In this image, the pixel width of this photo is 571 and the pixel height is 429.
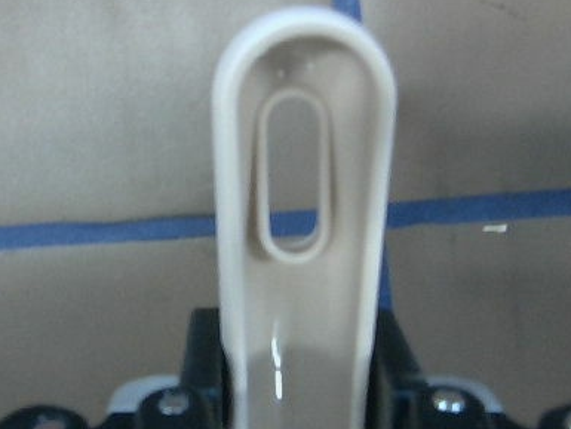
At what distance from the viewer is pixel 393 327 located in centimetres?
14.9

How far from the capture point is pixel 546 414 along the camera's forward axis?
0.364 feet

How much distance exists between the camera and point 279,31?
129mm

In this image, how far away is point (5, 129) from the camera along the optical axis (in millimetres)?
266

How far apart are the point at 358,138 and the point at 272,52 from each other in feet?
0.09

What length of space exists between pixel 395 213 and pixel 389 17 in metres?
0.07

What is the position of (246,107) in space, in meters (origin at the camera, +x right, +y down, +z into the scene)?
(-0.008, -0.022, 0.140)

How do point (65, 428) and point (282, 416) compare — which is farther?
point (282, 416)

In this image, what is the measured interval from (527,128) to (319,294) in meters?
0.12

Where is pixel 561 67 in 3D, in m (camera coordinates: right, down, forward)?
(0.093, -0.050, 0.237)

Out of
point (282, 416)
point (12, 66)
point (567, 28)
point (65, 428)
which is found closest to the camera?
point (65, 428)

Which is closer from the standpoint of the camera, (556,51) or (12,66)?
(556,51)

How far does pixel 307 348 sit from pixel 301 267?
19mm

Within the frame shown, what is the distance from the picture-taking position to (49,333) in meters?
0.28

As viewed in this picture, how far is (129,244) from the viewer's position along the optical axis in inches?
10.53

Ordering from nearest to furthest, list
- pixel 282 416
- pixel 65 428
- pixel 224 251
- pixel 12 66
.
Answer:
pixel 65 428
pixel 224 251
pixel 282 416
pixel 12 66

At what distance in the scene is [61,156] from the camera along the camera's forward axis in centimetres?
26.5

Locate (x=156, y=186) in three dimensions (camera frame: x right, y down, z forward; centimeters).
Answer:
(-5.0, -1.1, 26.2)

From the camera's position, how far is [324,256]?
6.18 inches

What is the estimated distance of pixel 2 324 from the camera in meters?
0.28

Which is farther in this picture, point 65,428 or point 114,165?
point 114,165

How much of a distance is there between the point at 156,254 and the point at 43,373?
0.07 metres

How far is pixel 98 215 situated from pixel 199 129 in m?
0.05
